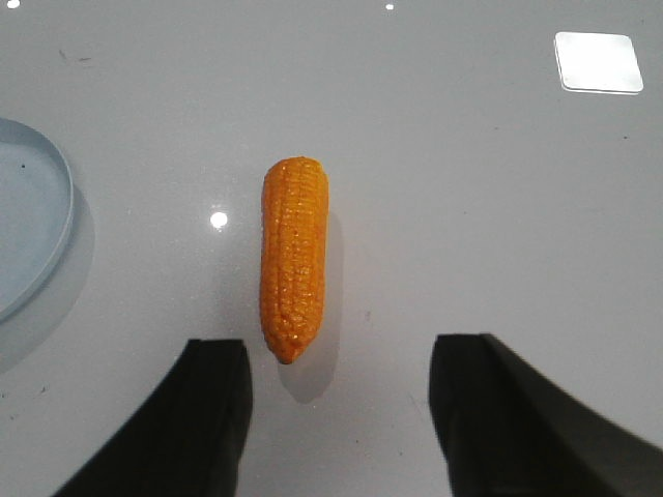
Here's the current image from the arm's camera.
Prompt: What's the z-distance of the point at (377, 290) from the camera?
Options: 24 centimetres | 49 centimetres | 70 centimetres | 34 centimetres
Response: 34 centimetres

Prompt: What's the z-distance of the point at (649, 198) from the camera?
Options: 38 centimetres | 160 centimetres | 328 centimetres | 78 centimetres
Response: 38 centimetres

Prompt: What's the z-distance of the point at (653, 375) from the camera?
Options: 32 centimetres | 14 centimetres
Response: 32 centimetres

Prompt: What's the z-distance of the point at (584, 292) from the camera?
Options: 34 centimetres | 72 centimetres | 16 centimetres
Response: 34 centimetres

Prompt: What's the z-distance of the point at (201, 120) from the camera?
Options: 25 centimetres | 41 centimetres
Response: 41 centimetres

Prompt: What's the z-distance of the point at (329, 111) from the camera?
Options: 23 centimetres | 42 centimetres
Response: 42 centimetres

